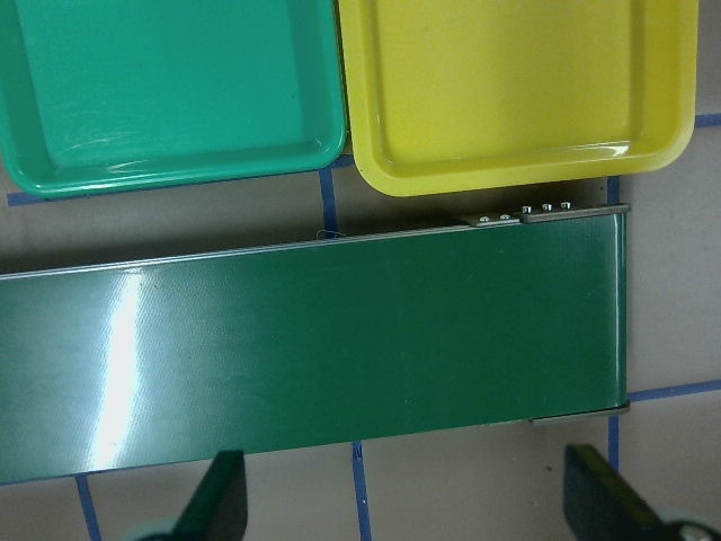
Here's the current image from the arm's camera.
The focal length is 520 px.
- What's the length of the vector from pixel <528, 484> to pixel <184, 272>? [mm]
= 366
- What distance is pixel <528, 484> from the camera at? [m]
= 0.490
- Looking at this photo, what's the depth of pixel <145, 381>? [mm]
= 376
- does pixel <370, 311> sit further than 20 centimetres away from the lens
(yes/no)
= Yes.
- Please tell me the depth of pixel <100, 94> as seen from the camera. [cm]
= 39.6
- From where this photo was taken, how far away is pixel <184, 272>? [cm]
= 36.1
